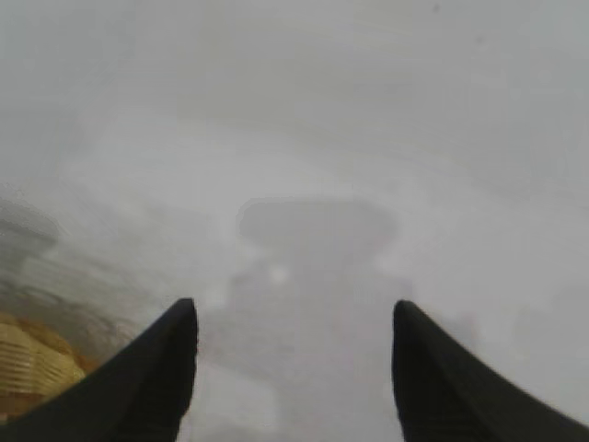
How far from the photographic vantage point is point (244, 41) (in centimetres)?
27.3

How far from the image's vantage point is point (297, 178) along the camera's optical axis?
0.259 metres

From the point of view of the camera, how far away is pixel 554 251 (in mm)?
245

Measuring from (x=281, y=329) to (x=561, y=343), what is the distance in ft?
0.461

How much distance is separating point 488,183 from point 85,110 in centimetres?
22.8

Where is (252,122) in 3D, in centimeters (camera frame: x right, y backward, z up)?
(-2.5, -26.5, 5.0)

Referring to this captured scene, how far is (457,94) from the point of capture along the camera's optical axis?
0.261 meters

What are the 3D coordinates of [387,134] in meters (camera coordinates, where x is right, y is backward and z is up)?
(0.050, -0.259, 0.042)

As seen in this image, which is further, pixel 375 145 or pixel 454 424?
pixel 375 145

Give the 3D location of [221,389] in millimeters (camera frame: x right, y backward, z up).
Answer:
(-39, -243, -91)

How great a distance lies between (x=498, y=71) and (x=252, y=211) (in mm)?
155

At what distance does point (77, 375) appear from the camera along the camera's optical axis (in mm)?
223

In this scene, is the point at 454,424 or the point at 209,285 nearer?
the point at 454,424

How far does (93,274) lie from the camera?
257 mm

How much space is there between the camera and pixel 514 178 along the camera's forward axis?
25.2cm

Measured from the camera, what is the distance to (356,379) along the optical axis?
24.0cm

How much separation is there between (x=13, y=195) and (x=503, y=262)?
0.269 metres

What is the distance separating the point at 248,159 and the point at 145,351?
0.178 m

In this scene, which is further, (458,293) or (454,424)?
(458,293)

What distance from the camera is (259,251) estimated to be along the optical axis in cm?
25.3

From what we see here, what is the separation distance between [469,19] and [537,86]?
52 millimetres
